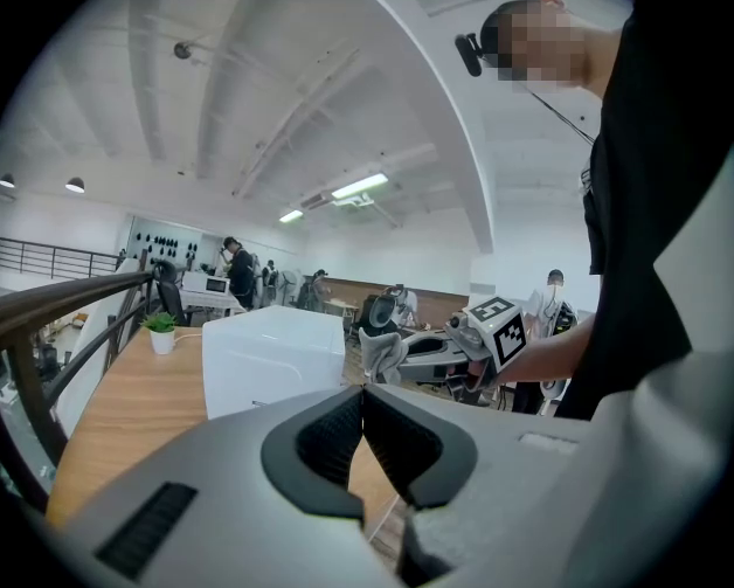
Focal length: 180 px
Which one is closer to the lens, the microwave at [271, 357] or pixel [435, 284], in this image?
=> Of the microwave at [271, 357] and pixel [435, 284], nearest the camera position is the microwave at [271, 357].
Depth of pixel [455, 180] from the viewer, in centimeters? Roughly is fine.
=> Pixel [455, 180] is at a depth of 125cm.
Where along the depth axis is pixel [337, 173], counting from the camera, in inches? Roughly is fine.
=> The camera is separated from pixel [337, 173] by 124in.
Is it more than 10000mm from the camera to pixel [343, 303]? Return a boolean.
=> false
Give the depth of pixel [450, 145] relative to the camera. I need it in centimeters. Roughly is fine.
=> From where the picture was taken, pixel [450, 145] is about 92cm away.
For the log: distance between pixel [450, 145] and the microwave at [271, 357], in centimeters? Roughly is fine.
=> A straight line from pixel [450, 145] to the microwave at [271, 357] would be 147cm long.
